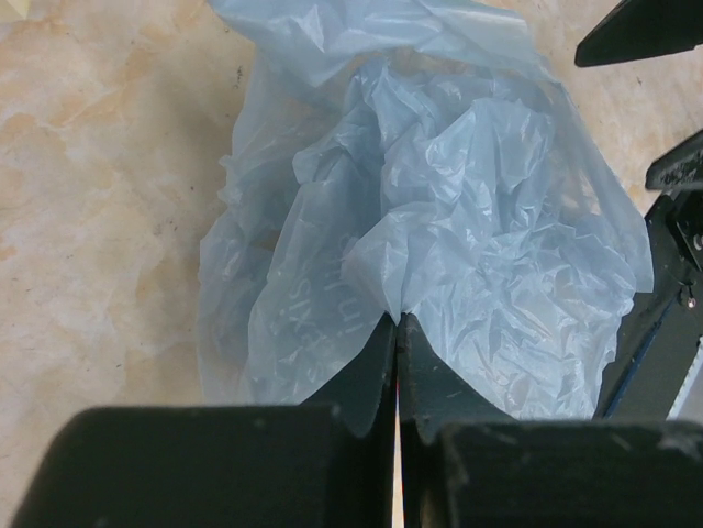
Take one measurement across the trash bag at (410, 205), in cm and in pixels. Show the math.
Real size ≈ 19.2 cm
Edge pixels: (221, 198), (639, 215)
Size in pixels = √((639 − 221)² + (215 − 198)²) = 418 px
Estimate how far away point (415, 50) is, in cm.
17.2
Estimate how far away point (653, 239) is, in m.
0.377
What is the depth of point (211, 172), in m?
0.203
